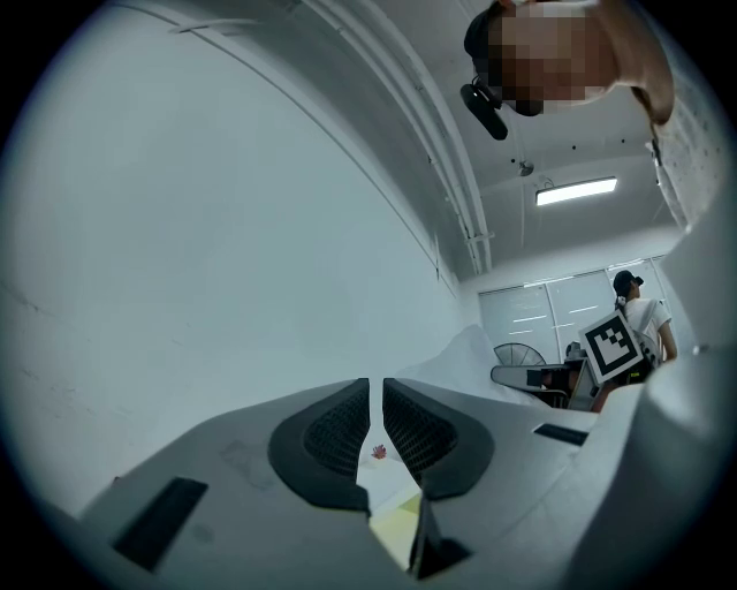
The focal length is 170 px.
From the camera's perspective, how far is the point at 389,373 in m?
0.742

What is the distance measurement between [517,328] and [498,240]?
156.6 cm

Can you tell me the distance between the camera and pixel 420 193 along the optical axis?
1.887 meters

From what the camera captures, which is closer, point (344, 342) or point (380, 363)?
point (344, 342)

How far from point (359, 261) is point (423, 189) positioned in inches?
74.56

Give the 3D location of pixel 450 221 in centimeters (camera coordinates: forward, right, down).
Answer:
(260.9, 132.0, -119.3)

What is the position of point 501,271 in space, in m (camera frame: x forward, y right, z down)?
(2.438, 2.129, -0.367)

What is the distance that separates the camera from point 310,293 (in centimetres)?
50.1

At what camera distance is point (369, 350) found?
664 mm

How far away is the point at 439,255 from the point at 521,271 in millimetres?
1656

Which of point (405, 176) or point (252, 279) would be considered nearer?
point (252, 279)

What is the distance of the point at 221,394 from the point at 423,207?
216.5 centimetres

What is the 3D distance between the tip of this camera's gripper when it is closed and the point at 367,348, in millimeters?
574

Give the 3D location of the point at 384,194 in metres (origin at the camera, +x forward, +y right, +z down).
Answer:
(1.016, 0.083, -0.635)

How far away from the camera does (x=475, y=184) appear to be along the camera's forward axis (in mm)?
1323

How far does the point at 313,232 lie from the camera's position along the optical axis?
21.45 inches

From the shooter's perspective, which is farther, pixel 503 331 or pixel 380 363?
pixel 503 331

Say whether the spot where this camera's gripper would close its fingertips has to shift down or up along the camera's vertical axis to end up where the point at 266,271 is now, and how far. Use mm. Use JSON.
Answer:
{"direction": "up", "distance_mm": 111}

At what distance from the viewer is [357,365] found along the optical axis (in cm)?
60.0

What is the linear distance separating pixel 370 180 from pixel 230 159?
0.762 meters

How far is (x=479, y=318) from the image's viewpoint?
2372 mm

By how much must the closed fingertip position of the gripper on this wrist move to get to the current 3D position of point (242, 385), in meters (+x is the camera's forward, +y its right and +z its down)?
(0.195, -0.290, 0.148)

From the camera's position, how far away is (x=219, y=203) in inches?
12.30

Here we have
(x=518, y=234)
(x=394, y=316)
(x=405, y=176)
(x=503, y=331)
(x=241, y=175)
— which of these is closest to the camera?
(x=241, y=175)

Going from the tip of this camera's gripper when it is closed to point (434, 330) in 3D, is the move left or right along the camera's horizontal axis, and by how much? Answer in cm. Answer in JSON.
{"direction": "right", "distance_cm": 50.2}

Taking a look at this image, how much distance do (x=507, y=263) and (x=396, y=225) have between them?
246.8 centimetres

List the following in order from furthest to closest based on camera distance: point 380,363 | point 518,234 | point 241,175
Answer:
point 518,234
point 380,363
point 241,175
